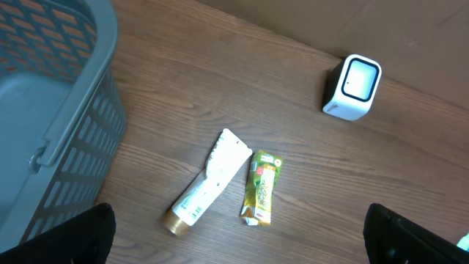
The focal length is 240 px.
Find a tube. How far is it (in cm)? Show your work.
Position in the image: (229, 156)
Opposite edges: (168, 228), (239, 139)
Size in pixels = √((239 − 168)² + (228 − 139)²) = 114 px
Real size ≈ 20.7 cm
Distance from the camera = focal length × real size / size in pixels = 240 × 20.7 / 114 = 43.6 cm
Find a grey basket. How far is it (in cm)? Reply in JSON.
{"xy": [62, 113], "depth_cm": 19.7}
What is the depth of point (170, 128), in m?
0.483
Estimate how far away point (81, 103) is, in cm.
20.2
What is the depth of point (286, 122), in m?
0.535
